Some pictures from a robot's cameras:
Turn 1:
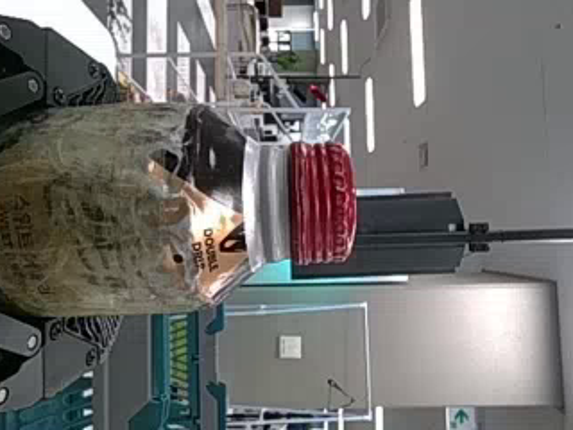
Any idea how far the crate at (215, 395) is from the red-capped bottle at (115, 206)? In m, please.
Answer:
Close to 0.57 metres.
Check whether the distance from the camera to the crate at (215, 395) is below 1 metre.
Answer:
yep
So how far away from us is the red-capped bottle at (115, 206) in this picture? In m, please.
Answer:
It's about 0.11 metres away.
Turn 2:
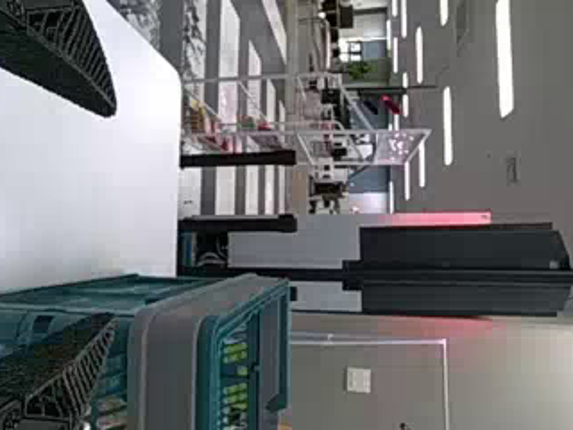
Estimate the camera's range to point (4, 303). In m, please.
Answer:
It's about 0.31 metres away.
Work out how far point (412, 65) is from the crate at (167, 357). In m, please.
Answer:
Somewhere around 8.25 metres.
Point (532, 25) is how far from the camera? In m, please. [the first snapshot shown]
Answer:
The camera is 2.59 metres from point (532, 25).
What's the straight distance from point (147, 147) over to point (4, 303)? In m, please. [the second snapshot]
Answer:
That's roughly 0.38 metres.
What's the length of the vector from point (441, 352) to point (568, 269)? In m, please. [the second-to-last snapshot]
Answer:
0.84 metres or so.
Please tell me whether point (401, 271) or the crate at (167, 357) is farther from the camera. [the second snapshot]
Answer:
The more distant is point (401, 271).
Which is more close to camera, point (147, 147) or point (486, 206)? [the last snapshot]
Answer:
It's point (147, 147).
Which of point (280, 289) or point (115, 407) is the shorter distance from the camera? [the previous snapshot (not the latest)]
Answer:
Point (115, 407), it seems.
